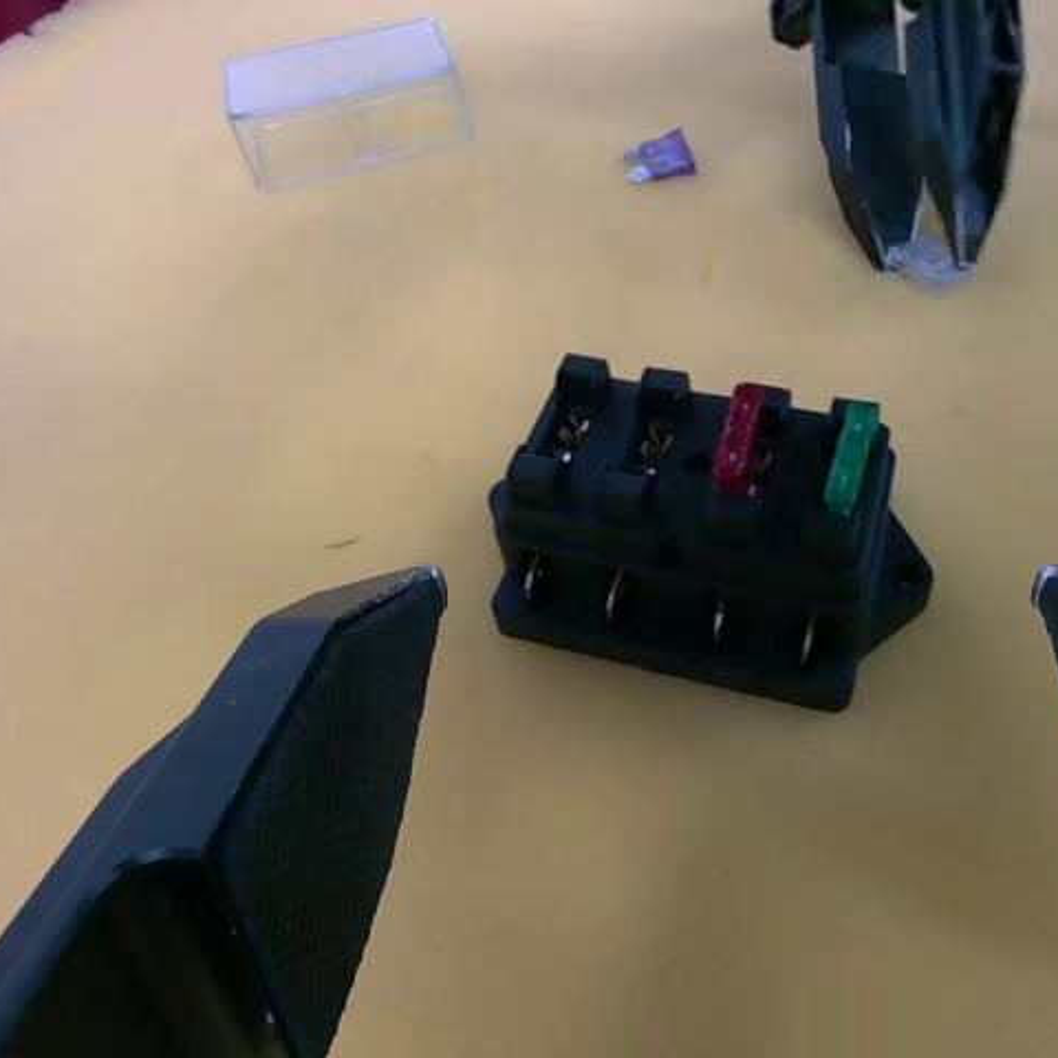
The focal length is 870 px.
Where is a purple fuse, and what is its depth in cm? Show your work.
Pixel: (662, 159)
Edge pixels: (627, 166), (691, 150)
Span in the image = sqrt((691 - 627)^2 + (166 - 150)^2) = 66 px
True span ≈ 1.9 cm
Distance from the camera = focal length * true span / span in the image = 870 * 1.9 / 66 = 25.0 cm
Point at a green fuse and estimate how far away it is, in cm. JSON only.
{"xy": [847, 457], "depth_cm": 13.2}
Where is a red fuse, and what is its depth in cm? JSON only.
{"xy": [743, 433], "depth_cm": 13.7}
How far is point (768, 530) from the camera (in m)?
0.135
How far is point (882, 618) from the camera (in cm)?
14.9
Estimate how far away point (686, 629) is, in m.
0.149
